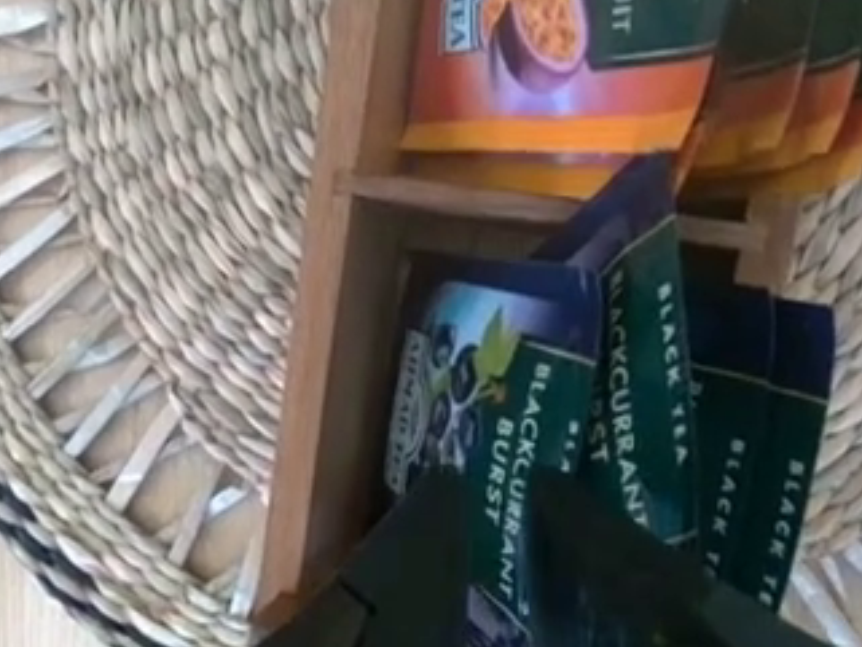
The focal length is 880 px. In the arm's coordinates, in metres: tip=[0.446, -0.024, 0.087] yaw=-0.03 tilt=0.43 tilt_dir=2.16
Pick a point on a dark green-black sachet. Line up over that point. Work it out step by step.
Dark green-black sachet: at (479, 406)
Spot straight below the gripper: (553, 456)
Gap right in the picture ≈ -0.006 m
Gap up in the picture ≈ 0.014 m
Picture right, in the arm's axes = (cos(yaw), sin(yaw)) = (cos(-0.03), sin(-0.03)) = (1.000, -0.030)
Picture up, in the arm's axes = (-sin(yaw), cos(yaw)) = (0.030, 1.000)
Move = gap right × picture right + gap up × picture up = -0.006 × (1.000, -0.030) + 0.014 × (0.030, 1.000) = (-0.006, 0.014) m
Goal = tip + move = (0.446, -0.024) + (-0.006, 0.014) = (0.440, -0.010) m
Distance to move = √((-0.006)² + 0.014²) = 0.015 m
Lined up already (within 0.02 m)? 0.015 < 0.02, so yes
